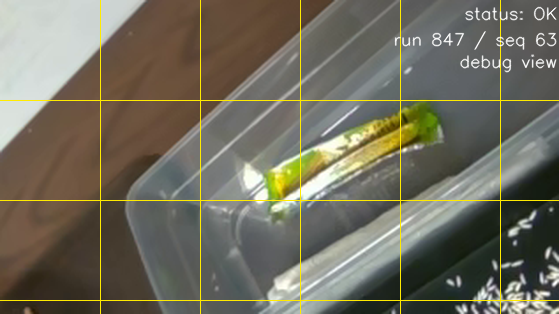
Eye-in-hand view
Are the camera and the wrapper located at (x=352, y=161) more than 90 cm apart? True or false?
false
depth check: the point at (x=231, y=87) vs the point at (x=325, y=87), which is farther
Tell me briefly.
The point at (x=231, y=87), I'd say.
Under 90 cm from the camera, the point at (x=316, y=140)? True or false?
true
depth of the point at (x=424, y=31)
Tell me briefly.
Maybe 39.2 cm.
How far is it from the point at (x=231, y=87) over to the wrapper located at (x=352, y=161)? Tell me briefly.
Just about 14.9 cm.
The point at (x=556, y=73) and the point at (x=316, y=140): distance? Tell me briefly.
~16.0 cm
